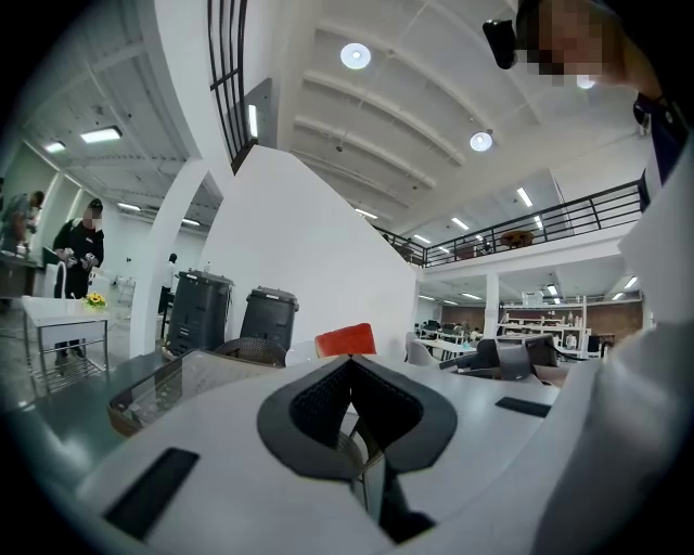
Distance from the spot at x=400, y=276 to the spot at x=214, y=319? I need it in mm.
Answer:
It's about 2943 mm.
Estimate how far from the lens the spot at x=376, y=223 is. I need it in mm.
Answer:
The camera is 7484 mm from the spot at x=376, y=223.
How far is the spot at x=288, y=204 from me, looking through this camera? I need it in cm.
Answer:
Roughly 240.2 cm from the viewpoint.
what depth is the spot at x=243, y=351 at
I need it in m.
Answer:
The spot at x=243, y=351 sits about 0.964 m away.
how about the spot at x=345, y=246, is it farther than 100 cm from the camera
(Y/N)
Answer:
Y
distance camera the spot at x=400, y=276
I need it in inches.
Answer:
120.2 in from the camera.
